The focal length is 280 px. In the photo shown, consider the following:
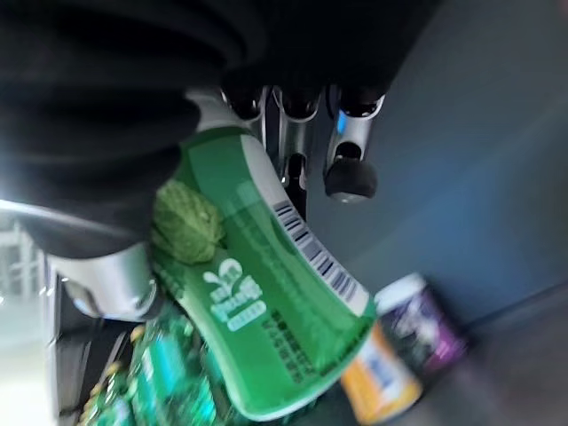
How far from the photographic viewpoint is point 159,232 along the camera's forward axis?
3.15 inches

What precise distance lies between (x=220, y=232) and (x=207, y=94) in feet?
0.149

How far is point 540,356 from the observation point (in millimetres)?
148

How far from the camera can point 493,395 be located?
15.6 centimetres

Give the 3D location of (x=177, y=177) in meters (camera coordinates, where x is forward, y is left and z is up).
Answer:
(0.082, 0.027, 0.014)

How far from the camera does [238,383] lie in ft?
0.253

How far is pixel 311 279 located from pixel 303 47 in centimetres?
5.9

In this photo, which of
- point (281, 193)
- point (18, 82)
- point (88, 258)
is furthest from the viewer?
point (281, 193)

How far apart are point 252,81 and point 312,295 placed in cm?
6.1

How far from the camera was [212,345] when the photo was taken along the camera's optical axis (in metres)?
0.080

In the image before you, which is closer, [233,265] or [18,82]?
[18,82]

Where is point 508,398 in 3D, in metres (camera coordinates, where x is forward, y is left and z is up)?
(0.149, -0.128, -0.092)

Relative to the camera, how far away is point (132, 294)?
0.246ft

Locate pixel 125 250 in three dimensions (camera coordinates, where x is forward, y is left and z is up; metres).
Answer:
(0.066, 0.034, -0.006)

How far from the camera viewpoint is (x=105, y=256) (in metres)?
0.065

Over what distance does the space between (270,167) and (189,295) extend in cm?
4.7

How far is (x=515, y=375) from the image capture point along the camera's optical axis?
153 mm

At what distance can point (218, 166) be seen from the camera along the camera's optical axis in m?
0.083

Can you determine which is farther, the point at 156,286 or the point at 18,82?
the point at 156,286

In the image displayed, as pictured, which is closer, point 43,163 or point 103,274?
point 43,163

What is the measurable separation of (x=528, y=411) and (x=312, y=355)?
14.4 cm

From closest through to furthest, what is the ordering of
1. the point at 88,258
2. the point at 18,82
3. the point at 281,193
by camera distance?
the point at 18,82 < the point at 88,258 < the point at 281,193

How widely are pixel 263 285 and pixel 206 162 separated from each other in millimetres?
40
